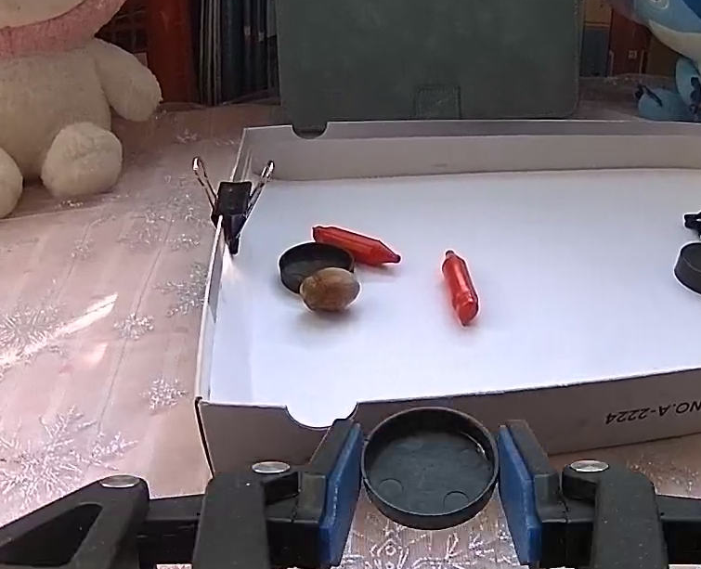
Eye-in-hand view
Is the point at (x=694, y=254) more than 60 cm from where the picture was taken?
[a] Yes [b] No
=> b
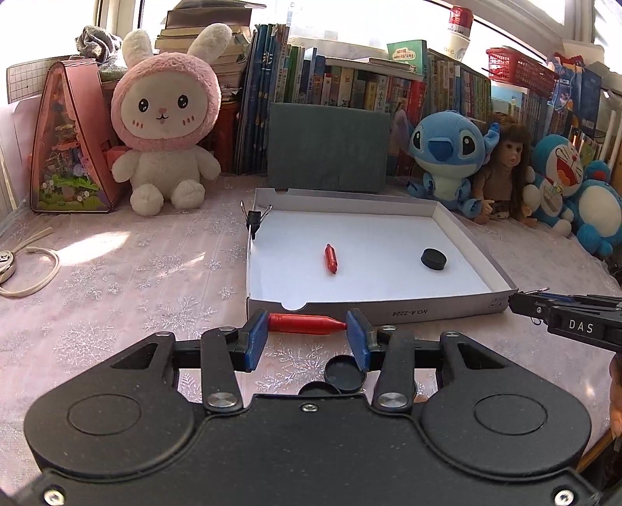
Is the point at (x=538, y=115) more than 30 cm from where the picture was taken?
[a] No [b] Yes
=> b
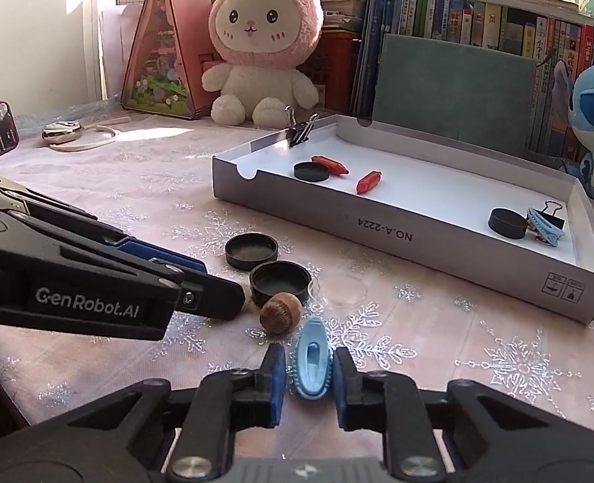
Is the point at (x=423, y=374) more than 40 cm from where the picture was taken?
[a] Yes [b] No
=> b
